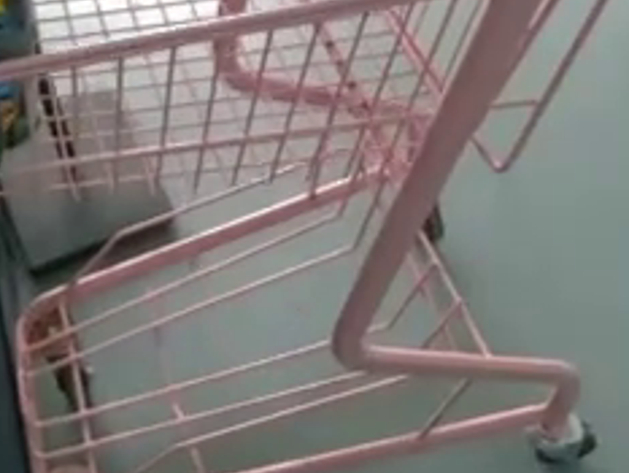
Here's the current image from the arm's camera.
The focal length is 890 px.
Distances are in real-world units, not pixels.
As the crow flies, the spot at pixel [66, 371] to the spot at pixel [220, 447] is 21 centimeters.
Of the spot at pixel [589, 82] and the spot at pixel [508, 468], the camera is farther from the spot at pixel [589, 82].
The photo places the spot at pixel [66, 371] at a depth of 108 centimeters.
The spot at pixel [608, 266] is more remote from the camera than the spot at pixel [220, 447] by 22 centimeters.
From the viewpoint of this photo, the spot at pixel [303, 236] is 131 centimeters away.
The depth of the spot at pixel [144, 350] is 118 centimeters.
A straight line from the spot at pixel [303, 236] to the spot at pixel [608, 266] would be 45 centimeters long.
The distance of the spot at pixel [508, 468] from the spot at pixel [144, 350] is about 49 centimeters.
